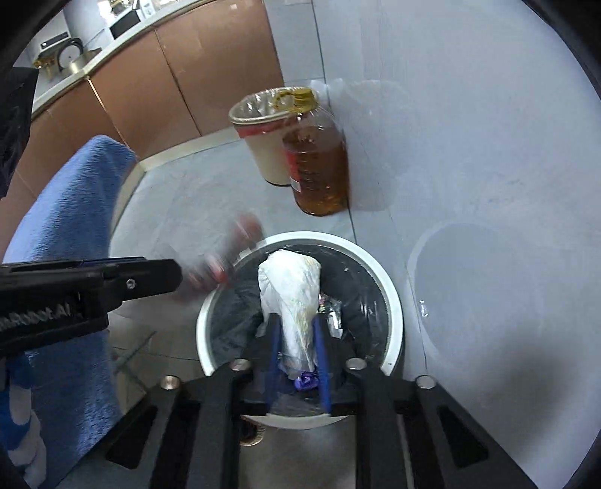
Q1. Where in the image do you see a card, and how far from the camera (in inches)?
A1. I'd need a view that shows the card, and this one doesn't.

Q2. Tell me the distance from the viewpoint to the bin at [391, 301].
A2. 9.7 inches

